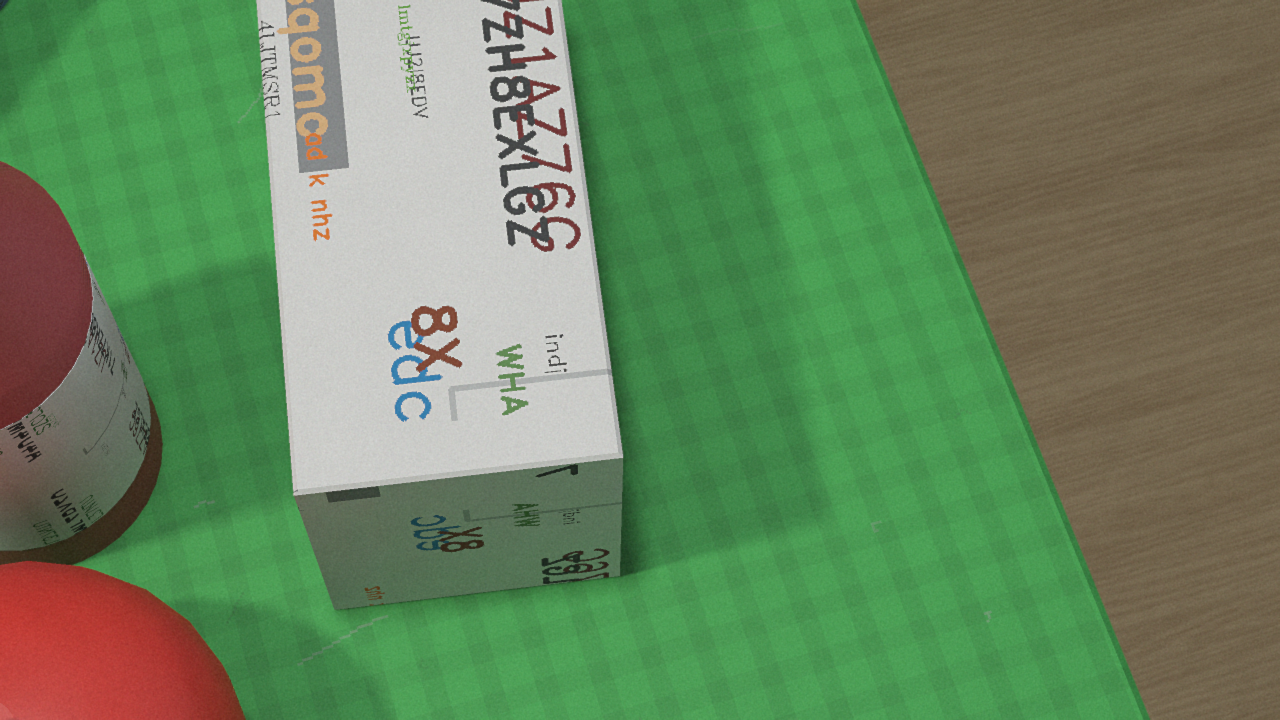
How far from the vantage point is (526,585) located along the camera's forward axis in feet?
1.57

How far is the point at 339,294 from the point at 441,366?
0.02 meters

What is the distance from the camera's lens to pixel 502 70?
44.8cm

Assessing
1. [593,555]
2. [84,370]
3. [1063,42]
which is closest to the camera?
[84,370]

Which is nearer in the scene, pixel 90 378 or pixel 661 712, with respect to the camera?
pixel 90 378

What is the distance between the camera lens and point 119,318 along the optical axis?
0.50 meters

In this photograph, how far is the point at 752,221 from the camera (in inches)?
20.29

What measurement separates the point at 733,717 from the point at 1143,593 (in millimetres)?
979

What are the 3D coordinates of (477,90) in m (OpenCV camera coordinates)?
(-0.031, -0.052, 0.446)

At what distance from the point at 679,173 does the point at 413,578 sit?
11.5cm

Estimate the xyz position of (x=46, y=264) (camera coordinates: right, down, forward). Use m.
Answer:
(-0.104, -0.017, 0.405)

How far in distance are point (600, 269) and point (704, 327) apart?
2.7 centimetres

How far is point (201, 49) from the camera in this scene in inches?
20.88

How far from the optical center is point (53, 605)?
408mm

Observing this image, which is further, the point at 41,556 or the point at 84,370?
the point at 41,556

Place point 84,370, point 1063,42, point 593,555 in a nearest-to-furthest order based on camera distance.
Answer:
1. point 84,370
2. point 593,555
3. point 1063,42

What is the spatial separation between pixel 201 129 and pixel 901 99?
1.06 meters

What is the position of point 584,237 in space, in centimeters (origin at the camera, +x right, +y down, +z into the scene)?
(-1.0, -2.3, 43.4)

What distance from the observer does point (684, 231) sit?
0.51 metres

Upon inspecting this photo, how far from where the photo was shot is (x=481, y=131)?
44.2 cm

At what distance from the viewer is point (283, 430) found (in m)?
0.49

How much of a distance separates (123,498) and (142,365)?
0.124 feet

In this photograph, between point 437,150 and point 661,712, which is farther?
point 661,712
